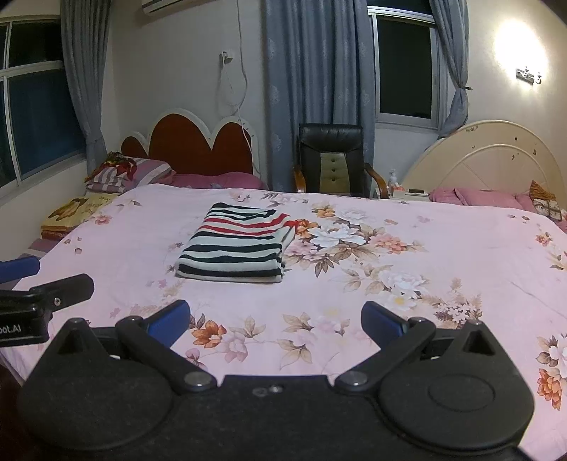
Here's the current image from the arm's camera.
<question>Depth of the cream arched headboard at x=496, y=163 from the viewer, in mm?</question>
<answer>Roughly 1546 millimetres.</answer>
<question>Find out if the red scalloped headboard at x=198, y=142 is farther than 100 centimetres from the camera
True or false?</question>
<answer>True.</answer>
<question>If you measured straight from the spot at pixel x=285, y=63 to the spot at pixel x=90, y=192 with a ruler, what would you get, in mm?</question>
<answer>Roughly 1826 millimetres.</answer>
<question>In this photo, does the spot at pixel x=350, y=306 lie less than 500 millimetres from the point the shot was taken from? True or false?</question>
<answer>True.</answer>
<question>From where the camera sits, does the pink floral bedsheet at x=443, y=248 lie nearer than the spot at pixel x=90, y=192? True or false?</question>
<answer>True.</answer>
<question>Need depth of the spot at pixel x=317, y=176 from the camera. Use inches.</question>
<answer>Roughly 67.4 inches.</answer>
